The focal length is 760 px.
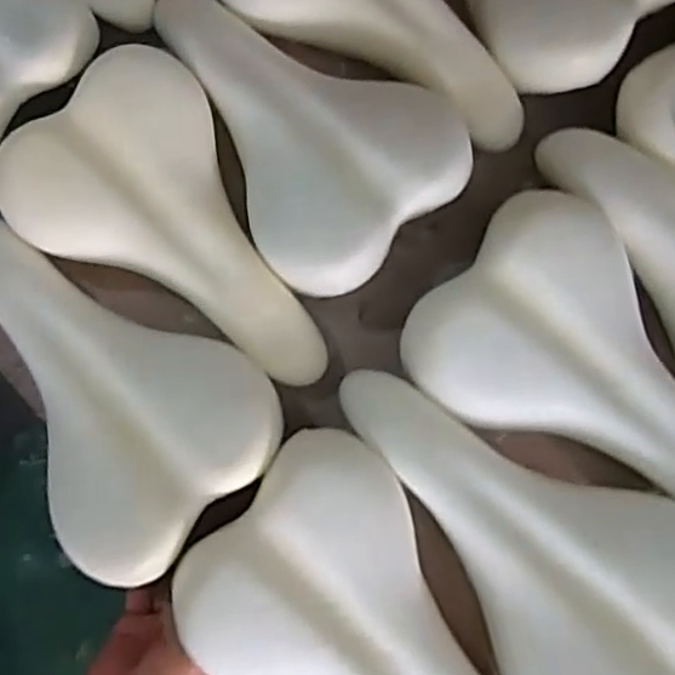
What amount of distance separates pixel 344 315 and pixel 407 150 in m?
0.126

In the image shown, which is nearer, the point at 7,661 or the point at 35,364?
the point at 35,364

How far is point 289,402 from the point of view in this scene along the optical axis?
564 mm

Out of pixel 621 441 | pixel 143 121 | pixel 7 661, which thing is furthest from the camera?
pixel 7 661

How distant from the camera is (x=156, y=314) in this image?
548mm

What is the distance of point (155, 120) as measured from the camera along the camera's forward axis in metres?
0.476

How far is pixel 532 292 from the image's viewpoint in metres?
0.503

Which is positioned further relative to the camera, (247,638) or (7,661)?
(7,661)

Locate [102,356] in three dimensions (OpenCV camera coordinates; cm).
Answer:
(-15.4, 1.1, 48.6)

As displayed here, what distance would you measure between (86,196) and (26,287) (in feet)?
0.253

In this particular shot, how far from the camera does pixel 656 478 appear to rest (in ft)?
1.763

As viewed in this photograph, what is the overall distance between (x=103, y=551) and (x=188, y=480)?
6.5cm

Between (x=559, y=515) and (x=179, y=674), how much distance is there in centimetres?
24.8

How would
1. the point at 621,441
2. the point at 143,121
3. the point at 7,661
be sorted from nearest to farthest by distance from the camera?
the point at 143,121, the point at 621,441, the point at 7,661

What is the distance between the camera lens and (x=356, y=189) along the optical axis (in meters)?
0.497

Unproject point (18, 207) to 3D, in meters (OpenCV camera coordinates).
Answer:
(-0.218, -0.088, 0.485)

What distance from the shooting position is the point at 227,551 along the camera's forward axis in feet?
1.581

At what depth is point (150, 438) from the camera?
0.482 m

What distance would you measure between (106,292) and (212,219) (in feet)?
0.356

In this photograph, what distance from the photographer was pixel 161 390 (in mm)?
492

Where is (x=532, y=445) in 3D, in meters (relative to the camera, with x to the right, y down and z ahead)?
(0.127, 0.066, 0.561)

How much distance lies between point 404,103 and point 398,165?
0.049 m
